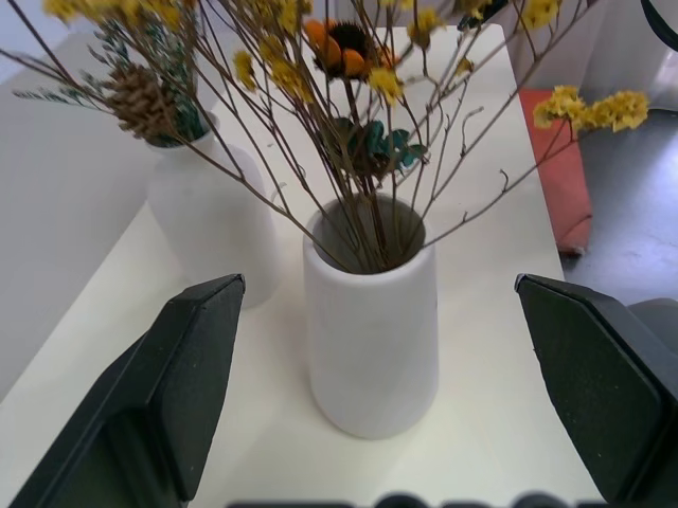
[request] What's the depth to pixel column 340, row 445? (in cm)
[reply] approximately 25.6 cm
[request] Tell me how far into the scene pixel column 117, row 251 sits, measured from the camera. (in cm)
[reply] approximately 39.0 cm
[request] How much distance separates the camera from pixel column 596, row 359? (in cm)
[reply] approximately 7.3 cm
